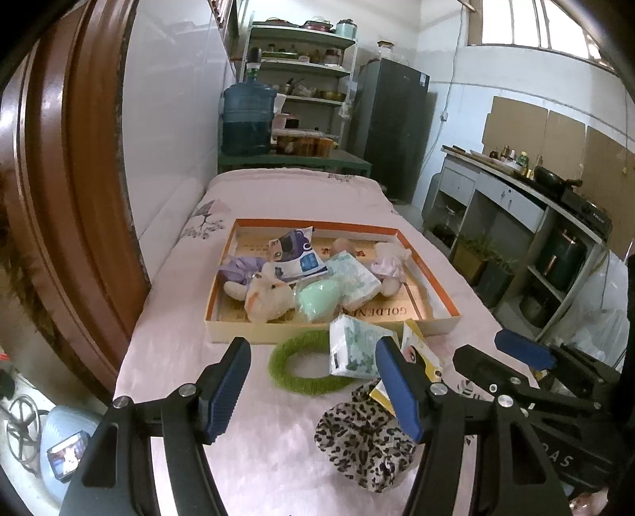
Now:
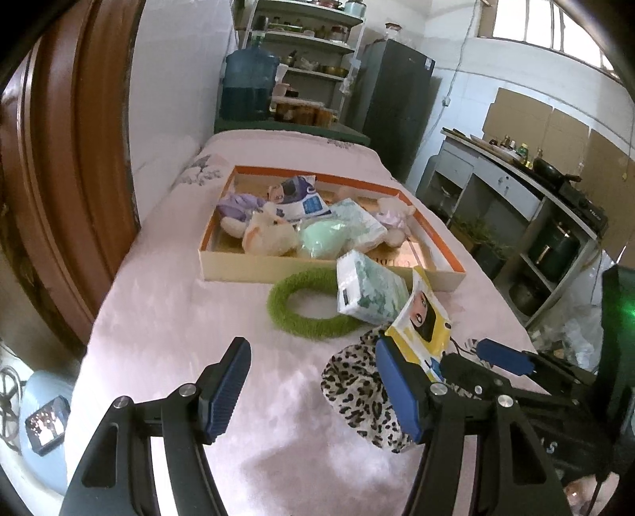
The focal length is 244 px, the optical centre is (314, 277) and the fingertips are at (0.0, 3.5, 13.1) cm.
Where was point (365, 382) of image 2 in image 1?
[351, 436]
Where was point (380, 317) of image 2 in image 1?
[369, 375]
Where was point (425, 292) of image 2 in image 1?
[415, 345]
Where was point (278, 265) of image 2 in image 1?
[277, 329]
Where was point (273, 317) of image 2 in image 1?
[274, 377]
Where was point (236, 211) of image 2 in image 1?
[237, 275]
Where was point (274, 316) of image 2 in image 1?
[274, 376]
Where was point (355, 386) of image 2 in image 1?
[342, 440]
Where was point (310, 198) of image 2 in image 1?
[307, 255]
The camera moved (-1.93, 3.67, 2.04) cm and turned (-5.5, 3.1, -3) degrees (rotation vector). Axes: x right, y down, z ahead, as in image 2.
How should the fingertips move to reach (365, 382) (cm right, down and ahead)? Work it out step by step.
Match in image 1: (351, 436)
Lens distortion: large, but it mostly cancels out here
With the camera's turn undone = (351, 436) rotated by (5.5, -3.1, 3) degrees = (329, 405)
Parallax in x = 329 - 365 = -36 px
Pixels from centre = 329 - 314 = 15 px
Depth = (focal length × move right - pixels from centre × move ahead) / parallax = (244 × (-1.93) - 15 × 2.04) / (-36) = (-470.92 - 30.6) / (-36) = -501.52 / (-36) = 13.9 cm
Right of the camera ≈ 3.1 cm
Down from the camera ≈ 6.5 cm
From the fingertips = (right, down, depth) - fingertips = (3.1, 6.5, 13.9) - (0.0, 3.5, 13.1) = (3.1, 3.0, 0.8) cm
Between the fingers? no
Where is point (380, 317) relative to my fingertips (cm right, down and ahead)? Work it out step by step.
Match in image 1: (369, 375)
Lens distortion: too large to triangulate
Depth by eye ≈ 18.9 cm
Right of the camera ≈ 5.3 cm
Down from the camera ≈ 3.2 cm
From the fingertips = (right, down, depth) - fingertips = (5.3, 3.2, 18.9) - (0.0, 3.5, 13.1) = (5.3, -0.3, 5.8) cm
Between the fingers? no
